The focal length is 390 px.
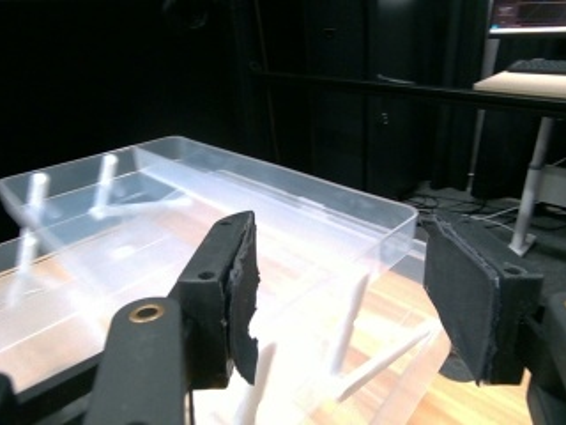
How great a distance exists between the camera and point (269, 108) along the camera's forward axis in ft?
5.108

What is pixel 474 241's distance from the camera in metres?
0.082

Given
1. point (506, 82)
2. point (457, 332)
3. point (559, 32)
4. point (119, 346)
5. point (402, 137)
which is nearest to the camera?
point (119, 346)

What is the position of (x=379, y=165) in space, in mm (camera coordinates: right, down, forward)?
(427, -207, 1672)

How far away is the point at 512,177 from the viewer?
71.81 inches

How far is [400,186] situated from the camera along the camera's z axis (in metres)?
1.914

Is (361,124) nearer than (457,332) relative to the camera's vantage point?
No

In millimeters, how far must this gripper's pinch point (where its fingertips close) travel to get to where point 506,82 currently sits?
1169

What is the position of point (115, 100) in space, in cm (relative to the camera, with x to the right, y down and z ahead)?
(-51.4, -34.8, 122.5)

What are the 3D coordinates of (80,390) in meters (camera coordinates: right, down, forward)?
(-0.032, 0.028, 0.064)

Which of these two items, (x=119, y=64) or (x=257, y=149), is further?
(x=257, y=149)

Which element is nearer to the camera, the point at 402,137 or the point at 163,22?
the point at 163,22

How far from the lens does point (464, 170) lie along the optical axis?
6.479 feet

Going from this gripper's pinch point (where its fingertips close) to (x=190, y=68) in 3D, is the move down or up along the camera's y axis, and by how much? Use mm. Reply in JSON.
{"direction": "up", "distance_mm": 519}

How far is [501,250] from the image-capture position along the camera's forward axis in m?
0.077

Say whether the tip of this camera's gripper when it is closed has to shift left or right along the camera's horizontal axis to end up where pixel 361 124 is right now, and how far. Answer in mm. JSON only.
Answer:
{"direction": "right", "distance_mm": 295}

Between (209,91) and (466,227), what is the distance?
149.6 cm

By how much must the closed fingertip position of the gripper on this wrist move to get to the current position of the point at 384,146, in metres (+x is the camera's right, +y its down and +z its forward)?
(0.428, -0.296, 1.537)

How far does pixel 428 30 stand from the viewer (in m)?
1.738

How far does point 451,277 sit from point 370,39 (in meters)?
1.480

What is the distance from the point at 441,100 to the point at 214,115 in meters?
0.878

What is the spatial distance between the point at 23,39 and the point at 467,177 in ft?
6.276

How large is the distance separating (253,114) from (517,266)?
1.540 meters

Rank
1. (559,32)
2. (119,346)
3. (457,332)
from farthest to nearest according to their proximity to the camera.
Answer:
(559,32) → (457,332) → (119,346)

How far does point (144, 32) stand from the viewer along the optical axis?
1233 mm

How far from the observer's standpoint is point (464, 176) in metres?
1.986

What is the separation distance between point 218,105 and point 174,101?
200 millimetres
